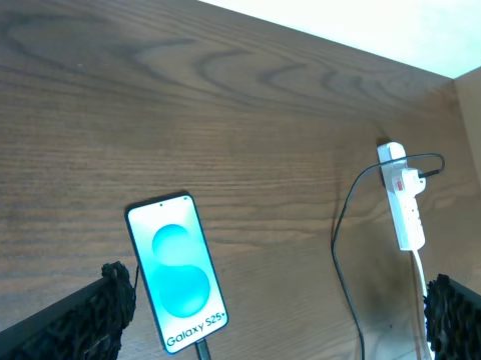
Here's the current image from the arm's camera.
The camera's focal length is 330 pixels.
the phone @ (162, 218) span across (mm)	73
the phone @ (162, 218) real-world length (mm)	160
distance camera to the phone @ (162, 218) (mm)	352
